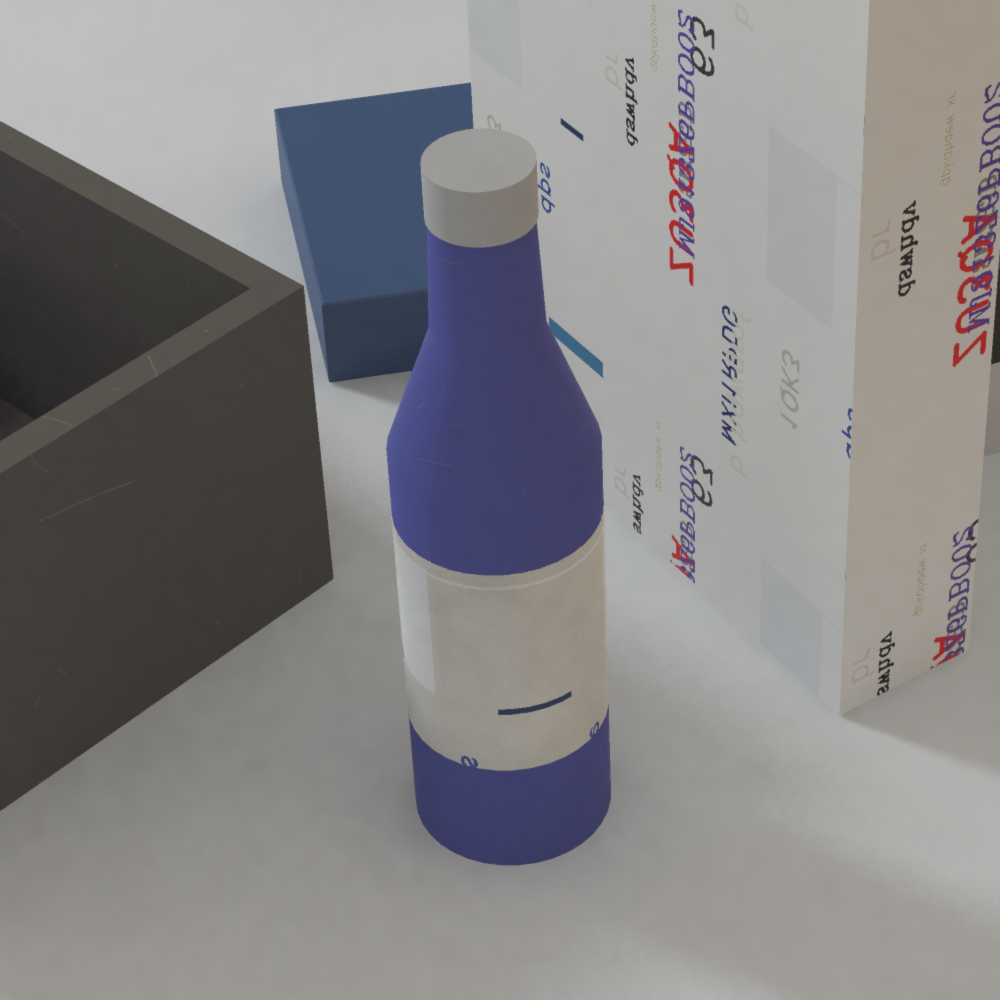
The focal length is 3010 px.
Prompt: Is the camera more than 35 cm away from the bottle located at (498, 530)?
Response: Yes.

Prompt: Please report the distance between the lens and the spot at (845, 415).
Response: The camera is 86.9 cm from the spot at (845, 415).

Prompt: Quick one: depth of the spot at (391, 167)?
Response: Its depth is about 113.0 cm.

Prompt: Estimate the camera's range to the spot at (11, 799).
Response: Close to 92.7 cm.

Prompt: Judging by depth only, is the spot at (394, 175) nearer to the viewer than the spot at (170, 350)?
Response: No.

